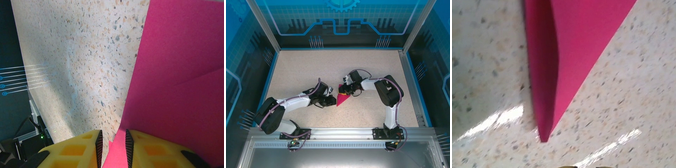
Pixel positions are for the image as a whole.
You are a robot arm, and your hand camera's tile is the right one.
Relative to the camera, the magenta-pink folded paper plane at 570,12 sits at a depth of 5.0 in.
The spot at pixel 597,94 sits 6.1 in from the camera.
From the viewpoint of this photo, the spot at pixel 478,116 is 4.4 in away.
